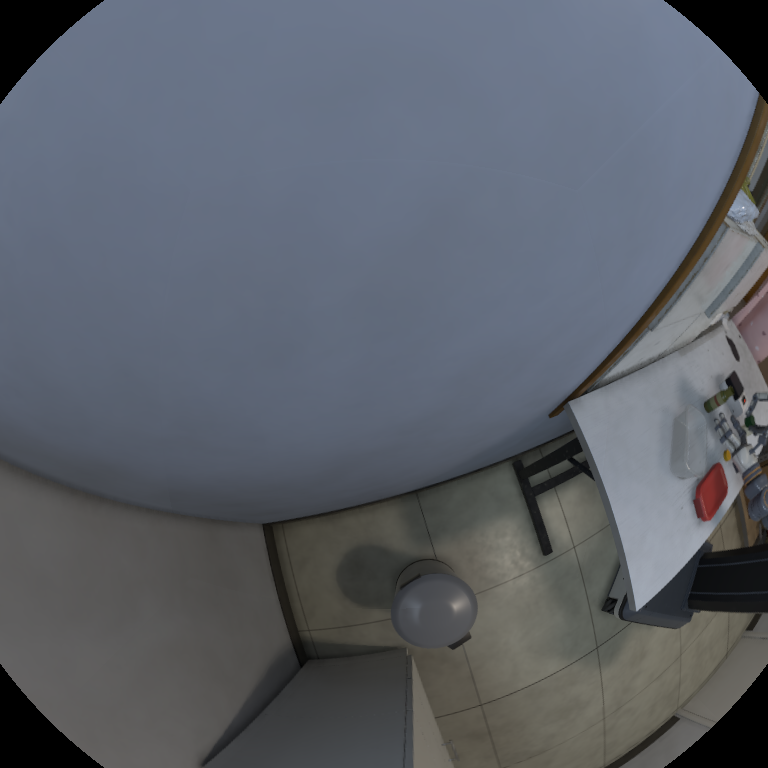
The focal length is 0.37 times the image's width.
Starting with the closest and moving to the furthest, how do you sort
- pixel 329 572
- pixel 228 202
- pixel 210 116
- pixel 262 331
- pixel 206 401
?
1. pixel 210 116
2. pixel 228 202
3. pixel 262 331
4. pixel 206 401
5. pixel 329 572

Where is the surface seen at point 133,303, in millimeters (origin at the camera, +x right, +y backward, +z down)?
(-124, -99, -40)

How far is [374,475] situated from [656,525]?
24.37 inches

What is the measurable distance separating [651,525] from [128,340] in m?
0.77

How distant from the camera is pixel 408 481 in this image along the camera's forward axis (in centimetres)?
79.8

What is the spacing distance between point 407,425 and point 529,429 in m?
0.46

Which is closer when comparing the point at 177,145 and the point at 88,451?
the point at 177,145

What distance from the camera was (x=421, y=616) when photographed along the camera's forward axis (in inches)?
23.41

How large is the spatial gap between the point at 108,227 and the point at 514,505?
4.353 ft

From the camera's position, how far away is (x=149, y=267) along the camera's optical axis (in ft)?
0.29

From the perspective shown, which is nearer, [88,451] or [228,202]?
[228,202]

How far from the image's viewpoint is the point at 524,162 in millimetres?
92

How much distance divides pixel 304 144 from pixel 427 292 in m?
0.10

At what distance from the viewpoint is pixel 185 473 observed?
0.31 m

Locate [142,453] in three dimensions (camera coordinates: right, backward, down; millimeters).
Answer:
(-270, -233, 78)

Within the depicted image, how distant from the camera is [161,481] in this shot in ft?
1.06

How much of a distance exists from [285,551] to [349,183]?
4.267 feet

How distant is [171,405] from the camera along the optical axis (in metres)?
0.18

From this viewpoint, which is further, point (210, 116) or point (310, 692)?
point (310, 692)

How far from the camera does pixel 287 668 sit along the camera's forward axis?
25.28 inches

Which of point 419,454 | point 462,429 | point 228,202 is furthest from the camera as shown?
point 419,454

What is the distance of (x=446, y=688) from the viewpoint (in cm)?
68.6

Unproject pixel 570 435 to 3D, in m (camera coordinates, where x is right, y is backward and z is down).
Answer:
(0.899, -1.164, 0.248)
